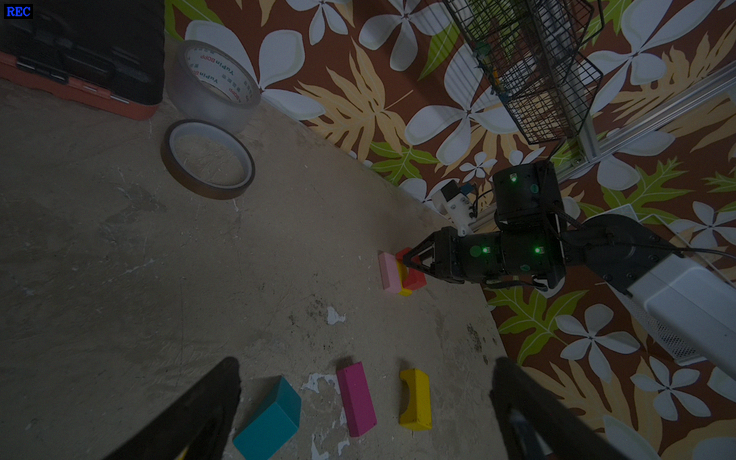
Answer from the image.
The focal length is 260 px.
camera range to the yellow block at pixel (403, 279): 44.2 centimetres
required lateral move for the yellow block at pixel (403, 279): Right
